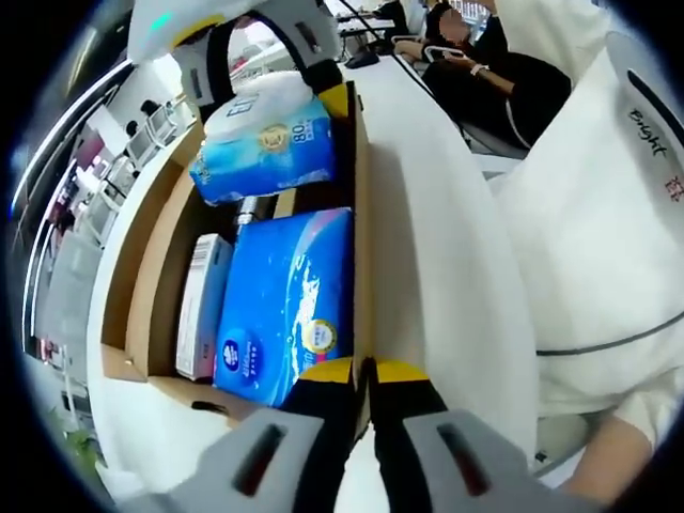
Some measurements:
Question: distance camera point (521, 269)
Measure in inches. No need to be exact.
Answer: 7

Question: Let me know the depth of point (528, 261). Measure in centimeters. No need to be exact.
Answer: 16

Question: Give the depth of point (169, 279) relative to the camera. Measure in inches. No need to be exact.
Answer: 5

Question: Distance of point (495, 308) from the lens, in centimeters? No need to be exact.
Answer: 16

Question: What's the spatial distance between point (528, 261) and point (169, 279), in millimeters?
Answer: 306

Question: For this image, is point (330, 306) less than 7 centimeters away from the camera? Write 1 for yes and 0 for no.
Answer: 0

